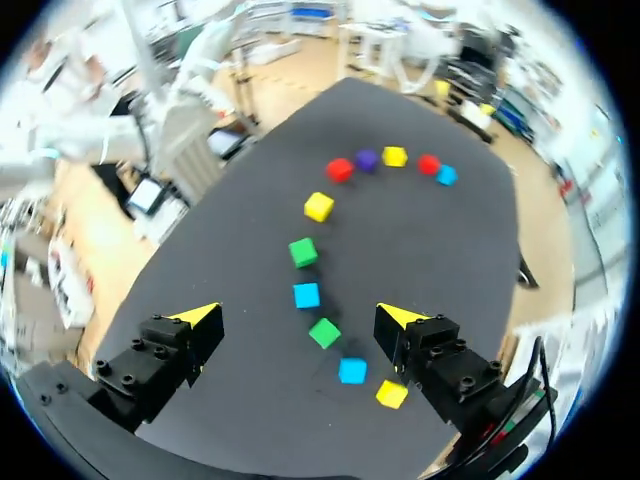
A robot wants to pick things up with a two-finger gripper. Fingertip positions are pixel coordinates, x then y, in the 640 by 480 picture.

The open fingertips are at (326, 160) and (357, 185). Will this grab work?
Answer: Yes

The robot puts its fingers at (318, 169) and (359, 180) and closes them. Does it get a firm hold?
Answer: Yes

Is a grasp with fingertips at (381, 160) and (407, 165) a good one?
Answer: Yes

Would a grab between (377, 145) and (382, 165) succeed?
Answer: No

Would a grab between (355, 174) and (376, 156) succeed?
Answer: Yes

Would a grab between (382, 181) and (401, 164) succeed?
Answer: No

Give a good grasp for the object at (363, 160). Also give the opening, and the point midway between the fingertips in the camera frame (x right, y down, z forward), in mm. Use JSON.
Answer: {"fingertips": [[353, 155], [378, 175]], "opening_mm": 68, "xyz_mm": [119, -134, 393]}

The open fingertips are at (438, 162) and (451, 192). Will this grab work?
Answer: Yes

